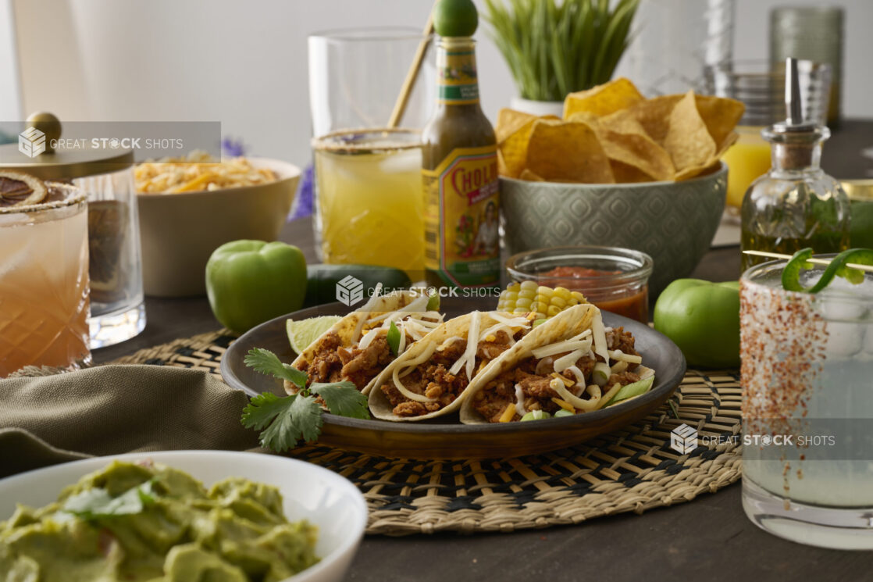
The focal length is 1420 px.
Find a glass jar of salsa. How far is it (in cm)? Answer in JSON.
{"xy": [592, 274], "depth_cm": 92.2}
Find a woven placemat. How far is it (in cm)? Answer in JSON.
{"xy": [528, 479], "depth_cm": 72.6}
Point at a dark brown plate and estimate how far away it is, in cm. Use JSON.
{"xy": [451, 427], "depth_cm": 70.8}
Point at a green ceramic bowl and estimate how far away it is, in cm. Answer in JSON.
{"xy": [619, 219], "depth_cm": 98.6}
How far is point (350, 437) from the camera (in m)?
0.728
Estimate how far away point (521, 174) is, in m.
1.031
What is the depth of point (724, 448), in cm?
75.0
